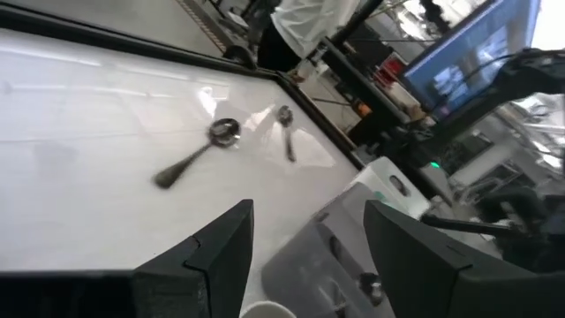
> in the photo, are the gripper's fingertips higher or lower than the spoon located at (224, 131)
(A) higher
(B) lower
(B)
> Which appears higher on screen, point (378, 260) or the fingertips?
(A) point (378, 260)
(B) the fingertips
(B)
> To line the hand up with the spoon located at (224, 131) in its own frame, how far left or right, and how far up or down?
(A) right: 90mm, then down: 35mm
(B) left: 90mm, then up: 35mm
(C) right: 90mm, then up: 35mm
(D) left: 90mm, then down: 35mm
(D)
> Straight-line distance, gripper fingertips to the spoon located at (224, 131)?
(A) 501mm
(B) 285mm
(B)
